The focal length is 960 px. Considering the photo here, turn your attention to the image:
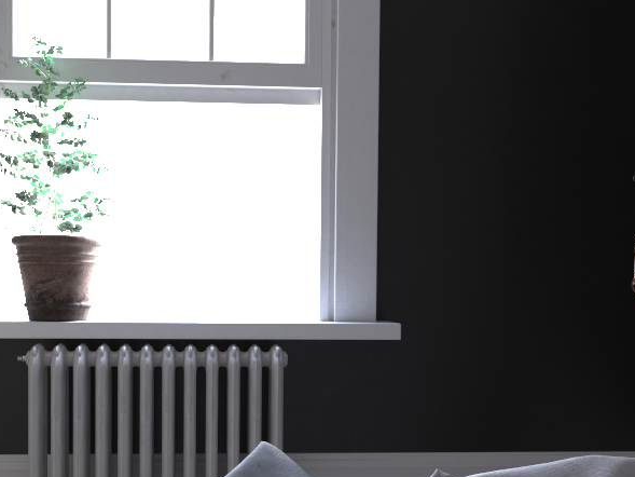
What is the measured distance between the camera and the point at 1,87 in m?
3.75

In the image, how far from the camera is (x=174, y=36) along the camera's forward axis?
160 inches

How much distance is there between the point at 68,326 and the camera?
3.76m

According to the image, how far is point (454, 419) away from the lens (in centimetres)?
424

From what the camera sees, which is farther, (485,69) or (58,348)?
(485,69)

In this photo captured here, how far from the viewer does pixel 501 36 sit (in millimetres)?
4334

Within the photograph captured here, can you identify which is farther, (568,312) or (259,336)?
(568,312)

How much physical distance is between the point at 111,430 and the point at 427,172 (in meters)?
1.78

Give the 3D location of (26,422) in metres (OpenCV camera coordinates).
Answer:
(-1.25, 0.79, 4.01)

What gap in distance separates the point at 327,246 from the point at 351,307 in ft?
0.91

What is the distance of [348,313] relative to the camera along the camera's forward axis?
13.3 feet

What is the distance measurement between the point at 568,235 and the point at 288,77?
143cm

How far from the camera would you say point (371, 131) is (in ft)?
13.5

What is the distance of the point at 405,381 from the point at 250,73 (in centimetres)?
149

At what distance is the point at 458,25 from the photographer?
14.1 ft

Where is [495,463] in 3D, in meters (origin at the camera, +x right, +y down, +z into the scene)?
(0.79, 1.00, 4.23)

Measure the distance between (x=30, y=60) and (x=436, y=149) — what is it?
69.1 inches

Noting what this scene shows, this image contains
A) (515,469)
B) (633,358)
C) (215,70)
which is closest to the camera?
(515,469)

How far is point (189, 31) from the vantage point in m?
4.08

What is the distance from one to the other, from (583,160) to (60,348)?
2.42m

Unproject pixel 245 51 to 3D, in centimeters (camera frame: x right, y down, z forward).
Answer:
(-31, -79, 411)

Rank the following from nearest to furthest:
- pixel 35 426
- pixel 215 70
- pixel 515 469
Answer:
pixel 515 469 → pixel 35 426 → pixel 215 70
